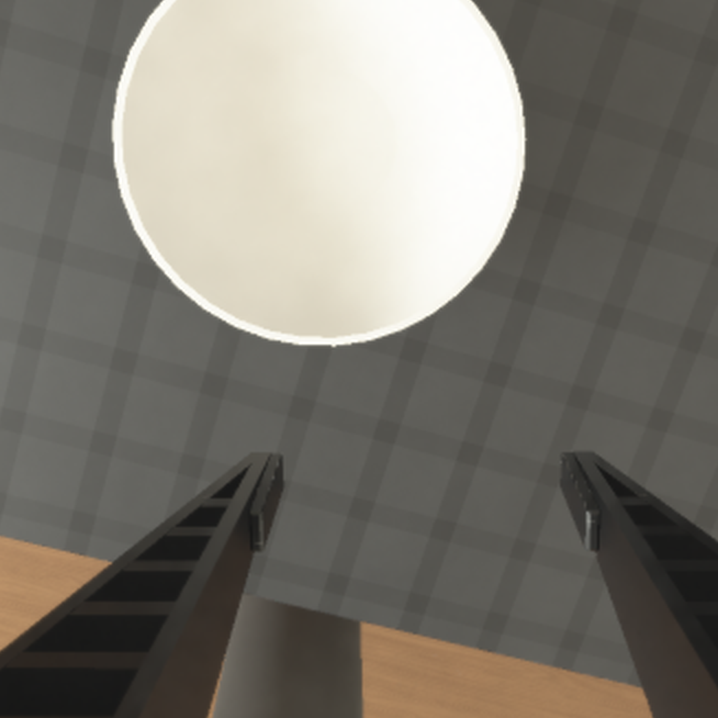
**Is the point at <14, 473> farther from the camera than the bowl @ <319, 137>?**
Yes.

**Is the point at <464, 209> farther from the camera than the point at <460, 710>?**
No.

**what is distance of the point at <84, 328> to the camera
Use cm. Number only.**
35.3

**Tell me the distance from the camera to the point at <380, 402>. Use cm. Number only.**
36.7

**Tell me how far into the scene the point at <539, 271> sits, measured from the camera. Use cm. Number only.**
34.8

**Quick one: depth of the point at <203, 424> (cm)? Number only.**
36.8

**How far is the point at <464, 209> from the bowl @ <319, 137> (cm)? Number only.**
6.7

